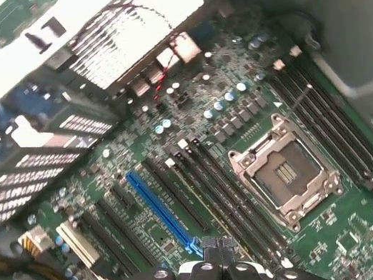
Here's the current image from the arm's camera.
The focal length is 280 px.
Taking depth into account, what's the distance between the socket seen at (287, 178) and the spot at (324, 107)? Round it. 8 centimetres.
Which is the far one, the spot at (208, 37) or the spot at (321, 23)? The spot at (208, 37).
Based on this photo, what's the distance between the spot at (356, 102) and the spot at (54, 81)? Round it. 26 centimetres.
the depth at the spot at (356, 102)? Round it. 26 centimetres.
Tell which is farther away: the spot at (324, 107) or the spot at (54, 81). The spot at (324, 107).
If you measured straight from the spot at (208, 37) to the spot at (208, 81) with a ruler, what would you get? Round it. 4 centimetres.
